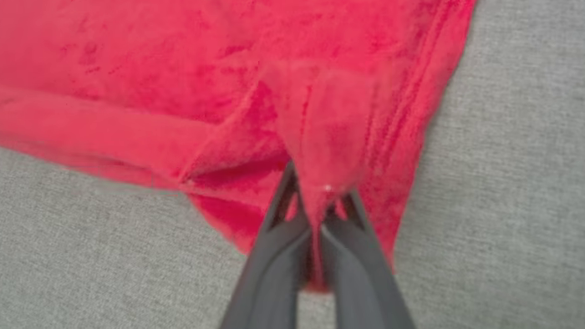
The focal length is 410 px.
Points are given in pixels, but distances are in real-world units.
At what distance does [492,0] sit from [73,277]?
24.4cm

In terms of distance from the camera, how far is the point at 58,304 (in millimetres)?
207

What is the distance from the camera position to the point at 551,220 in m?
0.146

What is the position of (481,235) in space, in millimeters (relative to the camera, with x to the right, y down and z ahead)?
(72, 27, 152)

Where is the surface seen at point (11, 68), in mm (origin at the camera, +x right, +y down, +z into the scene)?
(-185, -63, 267)

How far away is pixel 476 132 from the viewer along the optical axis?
0.163 metres

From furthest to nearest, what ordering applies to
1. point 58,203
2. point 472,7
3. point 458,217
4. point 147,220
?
1. point 58,203
2. point 147,220
3. point 472,7
4. point 458,217

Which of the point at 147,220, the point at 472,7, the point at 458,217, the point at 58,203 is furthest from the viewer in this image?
the point at 58,203

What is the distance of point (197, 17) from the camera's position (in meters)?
0.228

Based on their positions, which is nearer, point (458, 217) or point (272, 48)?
point (458, 217)

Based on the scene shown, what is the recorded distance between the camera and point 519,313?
0.141m

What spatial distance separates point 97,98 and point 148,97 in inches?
1.29

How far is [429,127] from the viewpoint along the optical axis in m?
0.170

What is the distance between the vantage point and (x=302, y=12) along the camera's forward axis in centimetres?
20.9

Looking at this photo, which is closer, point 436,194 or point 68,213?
point 436,194

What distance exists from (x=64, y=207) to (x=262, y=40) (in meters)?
0.139

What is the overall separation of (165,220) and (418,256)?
0.384ft

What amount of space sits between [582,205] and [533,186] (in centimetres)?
1.7

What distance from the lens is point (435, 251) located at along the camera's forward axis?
155mm

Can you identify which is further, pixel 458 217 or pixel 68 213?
pixel 68 213

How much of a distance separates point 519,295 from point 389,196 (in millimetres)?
58

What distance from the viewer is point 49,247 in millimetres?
218

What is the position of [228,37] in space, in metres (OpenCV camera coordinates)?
(-0.034, -0.069, 0.216)
